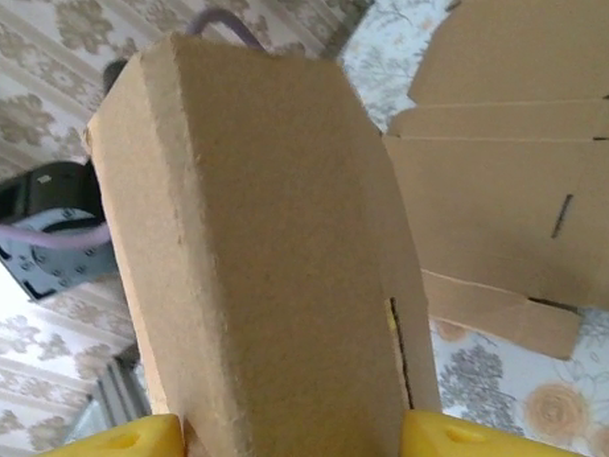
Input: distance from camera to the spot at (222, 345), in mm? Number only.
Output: 79
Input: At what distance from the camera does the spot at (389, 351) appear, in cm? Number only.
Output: 10.3
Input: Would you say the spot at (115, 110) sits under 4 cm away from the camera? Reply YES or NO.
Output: NO
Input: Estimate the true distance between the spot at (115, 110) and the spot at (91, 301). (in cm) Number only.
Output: 74.7
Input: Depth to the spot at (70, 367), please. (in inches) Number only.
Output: 31.1
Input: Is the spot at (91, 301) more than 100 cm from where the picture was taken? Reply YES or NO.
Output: NO
